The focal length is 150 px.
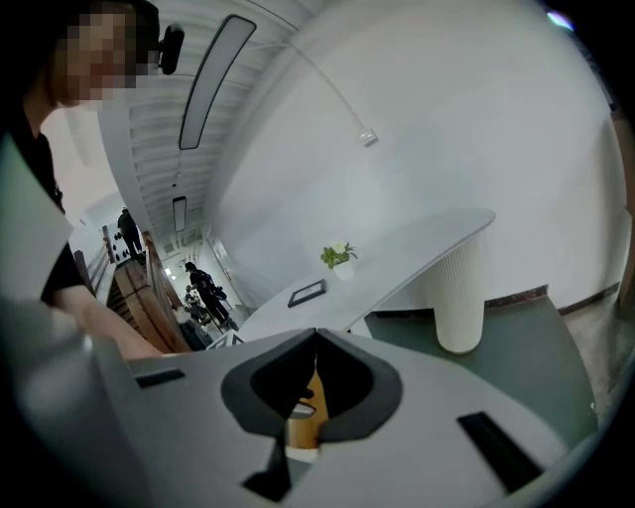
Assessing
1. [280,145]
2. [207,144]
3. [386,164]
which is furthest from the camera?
[207,144]

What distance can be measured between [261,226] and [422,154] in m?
1.667

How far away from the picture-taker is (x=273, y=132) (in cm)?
108.5

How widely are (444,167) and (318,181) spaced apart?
83.2cm

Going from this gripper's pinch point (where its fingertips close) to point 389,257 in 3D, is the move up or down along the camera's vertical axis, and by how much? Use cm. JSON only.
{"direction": "up", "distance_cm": 4.0}

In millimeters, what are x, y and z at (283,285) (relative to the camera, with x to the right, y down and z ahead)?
(-492, 419, 1936)

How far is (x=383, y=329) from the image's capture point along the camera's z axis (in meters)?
1.107

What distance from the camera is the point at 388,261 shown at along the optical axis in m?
0.501

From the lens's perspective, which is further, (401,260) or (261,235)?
(261,235)

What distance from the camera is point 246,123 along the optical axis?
3.912 feet

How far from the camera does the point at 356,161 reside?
0.859 m

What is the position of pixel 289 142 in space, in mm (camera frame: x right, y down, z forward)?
(-255, -923, 1052)

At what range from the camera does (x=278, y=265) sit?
181.5 centimetres

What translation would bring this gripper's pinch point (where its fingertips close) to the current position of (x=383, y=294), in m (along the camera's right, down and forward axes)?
(0.162, 0.046, 0.237)

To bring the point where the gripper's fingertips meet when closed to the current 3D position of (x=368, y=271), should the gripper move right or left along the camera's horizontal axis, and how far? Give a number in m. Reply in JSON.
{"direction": "right", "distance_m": 0.177}

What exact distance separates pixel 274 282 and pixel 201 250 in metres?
3.354

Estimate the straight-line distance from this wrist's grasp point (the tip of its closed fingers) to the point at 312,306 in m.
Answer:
0.379

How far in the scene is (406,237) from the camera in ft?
2.081

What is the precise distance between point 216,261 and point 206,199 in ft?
5.264

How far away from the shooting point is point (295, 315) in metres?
0.461

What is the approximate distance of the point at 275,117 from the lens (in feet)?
3.308

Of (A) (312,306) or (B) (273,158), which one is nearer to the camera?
(A) (312,306)

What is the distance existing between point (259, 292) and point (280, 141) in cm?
232.0

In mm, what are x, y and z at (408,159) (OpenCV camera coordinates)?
(502, -540, 694)

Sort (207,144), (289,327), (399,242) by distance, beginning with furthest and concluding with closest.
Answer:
(207,144)
(399,242)
(289,327)

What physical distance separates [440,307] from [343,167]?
1034 millimetres

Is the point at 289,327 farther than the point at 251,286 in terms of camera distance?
No
